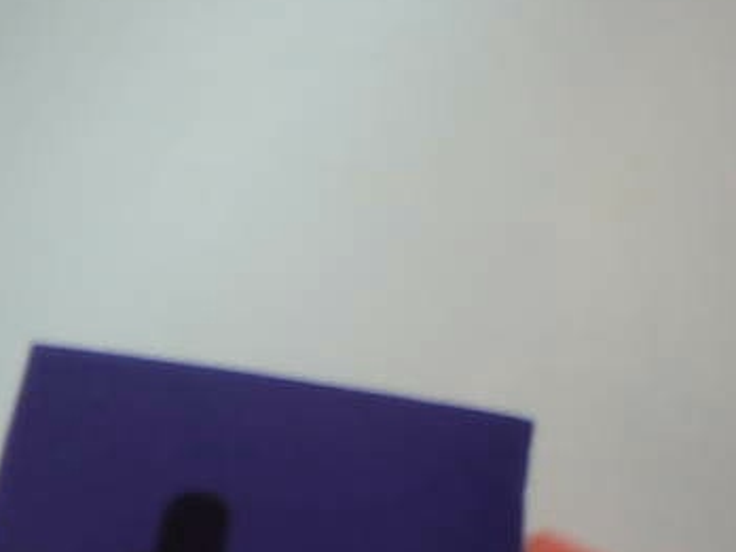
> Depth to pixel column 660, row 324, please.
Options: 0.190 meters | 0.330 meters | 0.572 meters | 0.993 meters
0.330 meters
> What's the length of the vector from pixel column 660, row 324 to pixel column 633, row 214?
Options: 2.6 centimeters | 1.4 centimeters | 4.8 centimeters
4.8 centimeters
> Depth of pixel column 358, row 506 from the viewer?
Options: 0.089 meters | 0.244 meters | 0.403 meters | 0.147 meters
0.089 meters
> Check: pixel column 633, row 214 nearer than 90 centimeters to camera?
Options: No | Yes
Yes
